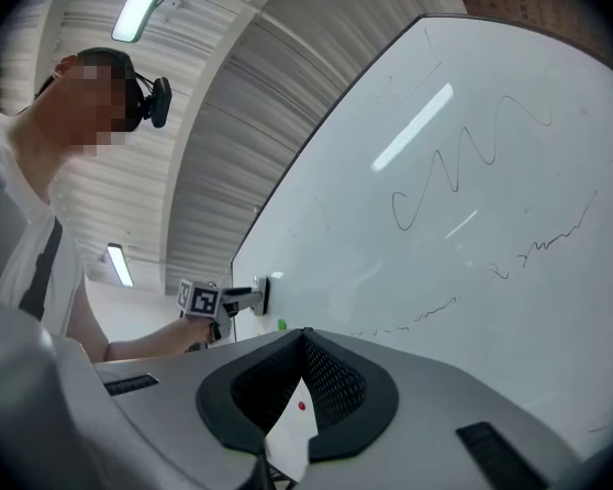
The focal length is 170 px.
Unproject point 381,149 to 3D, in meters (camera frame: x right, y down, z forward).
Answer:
(0.132, -0.166, 0.252)

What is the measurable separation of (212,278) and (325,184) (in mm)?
3714

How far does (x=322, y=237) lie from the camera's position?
33.4 centimetres

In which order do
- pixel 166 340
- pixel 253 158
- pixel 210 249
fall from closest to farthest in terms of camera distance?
pixel 166 340
pixel 253 158
pixel 210 249

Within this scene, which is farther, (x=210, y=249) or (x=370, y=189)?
(x=210, y=249)

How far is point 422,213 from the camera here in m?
0.188

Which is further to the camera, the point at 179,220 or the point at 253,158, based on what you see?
the point at 179,220

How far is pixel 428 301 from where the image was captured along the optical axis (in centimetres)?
16.4

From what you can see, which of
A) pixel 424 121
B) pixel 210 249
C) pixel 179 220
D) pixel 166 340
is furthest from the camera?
pixel 210 249

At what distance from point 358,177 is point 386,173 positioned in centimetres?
5.5

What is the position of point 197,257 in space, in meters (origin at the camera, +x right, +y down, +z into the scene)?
(-1.942, 0.231, 2.625)

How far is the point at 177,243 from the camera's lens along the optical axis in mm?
2220

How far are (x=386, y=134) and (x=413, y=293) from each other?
0.871ft

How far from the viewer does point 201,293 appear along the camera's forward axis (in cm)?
30.4

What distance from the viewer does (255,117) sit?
1.285 metres

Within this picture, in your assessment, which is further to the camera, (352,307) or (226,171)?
(226,171)

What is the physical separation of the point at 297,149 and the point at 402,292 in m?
1.877

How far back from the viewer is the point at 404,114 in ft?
0.715

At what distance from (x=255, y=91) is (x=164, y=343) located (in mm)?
1769

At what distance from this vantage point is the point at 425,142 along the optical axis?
0.189 metres

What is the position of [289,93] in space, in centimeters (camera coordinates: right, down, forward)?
(-15.0, -137.6, 118.8)

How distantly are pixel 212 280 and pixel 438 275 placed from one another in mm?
3981

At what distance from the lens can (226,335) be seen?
0.347m
